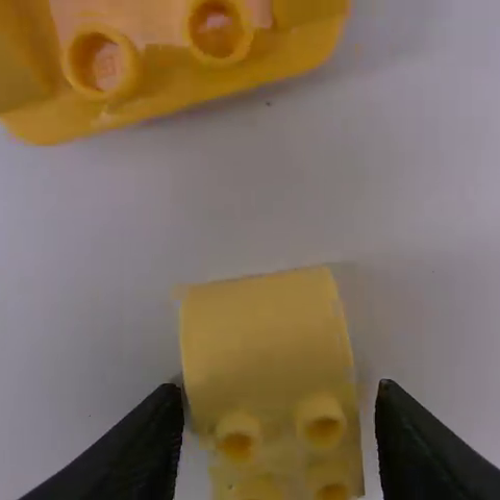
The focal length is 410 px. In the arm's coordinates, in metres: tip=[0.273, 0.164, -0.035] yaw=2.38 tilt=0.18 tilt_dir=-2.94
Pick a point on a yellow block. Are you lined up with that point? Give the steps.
Yellow block: pixel (269, 338)
Spot straight below the gripper: (278, 404)
Offset right in the picture ≈ -0.003 m
Offset up in the picture ≈ 0.023 m
Picture right, in the arm's axes = (cos(yaw), sin(yaw)) = (cos(2.38), sin(2.38)) = (-0.724, 0.690)
Picture up, in the arm's axes = (-sin(yaw), cos(yaw)) = (-0.690, -0.724)
Move = offset right × picture right + offset up × picture up = -0.003 × (-0.724, 0.690) + 0.023 × (-0.690, -0.724) = (-0.014, -0.019) m
New position = tip + move = (0.273, 0.164) + (-0.014, -0.019) = (0.259, 0.145) m
Distance to move = √((-0.014)² + (-0.019)²) = 0.024 m
Lined up (within 0.02 m)? 0.024 ≥ 0.02, so no
